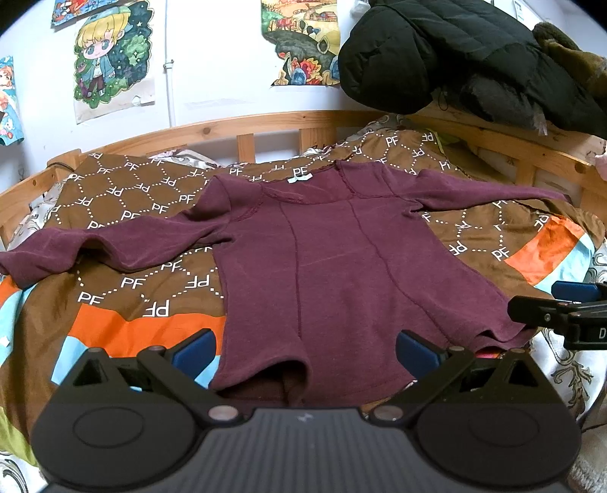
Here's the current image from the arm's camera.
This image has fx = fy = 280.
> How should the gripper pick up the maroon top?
Pinch a fold of fabric and lift gently.
> From the camera's point of view, how much farther is the wooden bed rail at pixel (x=235, y=127) than point (x=118, y=464)? [centimetres] No need to be exact.
66 centimetres.
> Give me the range from the camera to the brown patterned blanket at pixel (x=125, y=280). [centimetres] No need to be exact.
33 centimetres.
> depth from camera for the black padded jacket at pixel (x=455, y=53)
[centimetres] No need to be exact.
42 centimetres.
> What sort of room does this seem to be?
a bedroom
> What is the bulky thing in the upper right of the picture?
It's a dark padded jacket.
